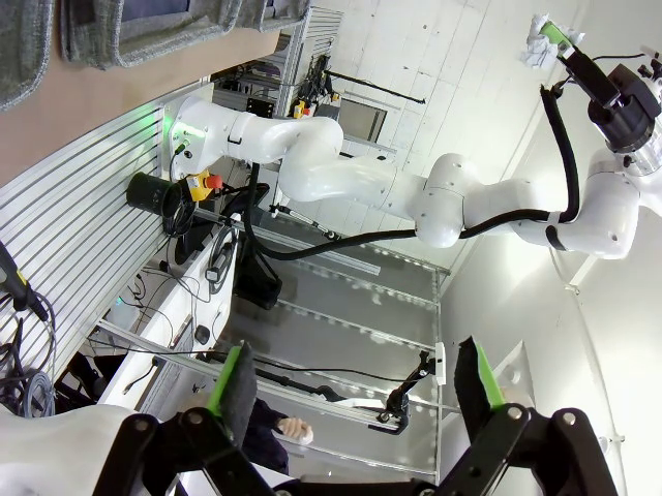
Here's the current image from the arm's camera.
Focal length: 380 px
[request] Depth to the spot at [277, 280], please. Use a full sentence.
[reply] The z-distance from the camera to the spot at [277, 280] is 289.1 cm.
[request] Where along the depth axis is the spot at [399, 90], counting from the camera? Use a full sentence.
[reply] The distance from the camera to the spot at [399, 90] is 327.9 cm.
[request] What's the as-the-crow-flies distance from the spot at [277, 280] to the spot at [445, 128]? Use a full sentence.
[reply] The estimated distance from the spot at [445, 128] to the spot at [277, 280] is 211.7 cm.
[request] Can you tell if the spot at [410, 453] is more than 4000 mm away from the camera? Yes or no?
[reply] No.
